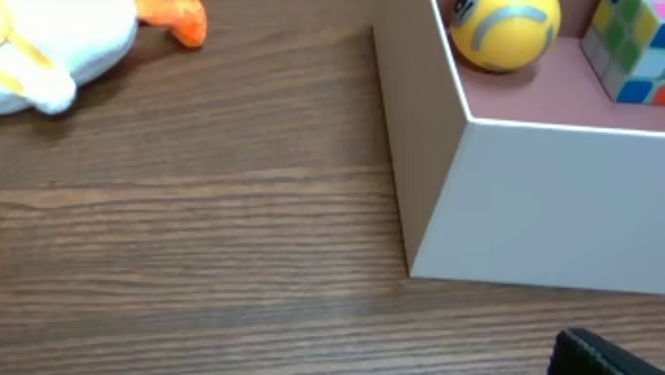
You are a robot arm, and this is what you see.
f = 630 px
From the viewpoint of this shot, is the spot at pixel (x=422, y=32) under 100 millimetres away? Answer yes or no.
Answer: no
how far the spot at pixel (x=588, y=265) from the spot at pixel (x=358, y=232)
Answer in mm. Tell me briefly.
Answer: My estimate is 93 millimetres.
Camera-to-spot at pixel (x=358, y=232) range (mm)? Tell me briefly.
Answer: Close to 293 millimetres.
What distance separates the spot at pixel (x=588, y=265) from the camera (mm)? Tell me briefly.
Answer: Close to 275 millimetres.
Between the spot at pixel (x=479, y=131) and the spot at pixel (x=658, y=339), which is further from where the shot was taken? Tell me briefly.
Answer: The more distant is the spot at pixel (x=658, y=339).
Between the spot at pixel (x=370, y=129) and the spot at pixel (x=86, y=164), which is nearer the lens? Tell me briefly.
Answer: The nearer one is the spot at pixel (x=86, y=164).
I want to know how far the spot at pixel (x=479, y=131) is from the spot at pixel (x=370, y=129). Answer in mm. Tell me briefly.
Answer: Roughly 129 millimetres.
